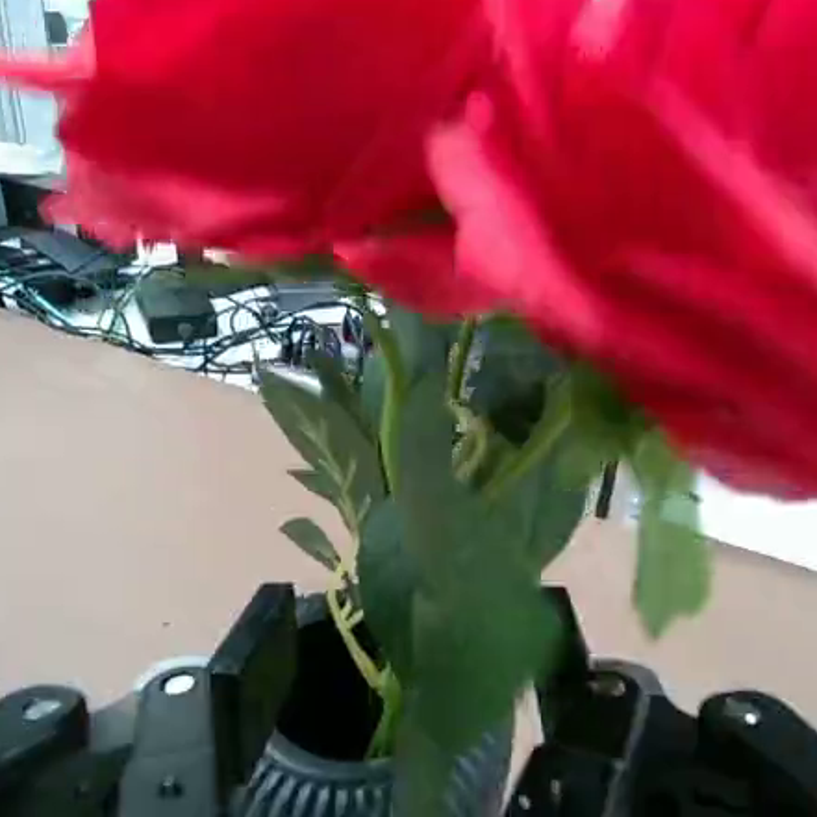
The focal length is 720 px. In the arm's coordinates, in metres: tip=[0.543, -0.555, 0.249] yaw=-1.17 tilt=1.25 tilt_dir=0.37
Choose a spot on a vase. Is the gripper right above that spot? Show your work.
Vase: at (314, 771)
Spot straight below the gripper: (417, 615)
Gap right in the image ≈ -0.026 m
Gap up in the image ≈ 0.018 m, after correcting for the viewing angle (in raw pixels, the point is below the landing spot)
Image right, in the arm's axes = (cos(yaw), sin(yaw)) = (cos(-1.17), sin(-1.17)) = (0.390, -0.921)
Image up, in the arm's axes = (-sin(yaw), cos(yaw)) = (0.921, 0.390)
Move = gap right × image right + gap up × image up = -0.026 × (0.390, -0.921) + 0.018 × (0.921, 0.390) = (0.006, 0.031) m
Goal = tip + move = (0.543, -0.555) + (0.006, 0.031) = (0.549, -0.524) m
Distance to move = √(0.006² + 0.031²) = 0.032 m
Lined up (within 0.02 m)? 0.032 ≥ 0.02, so no
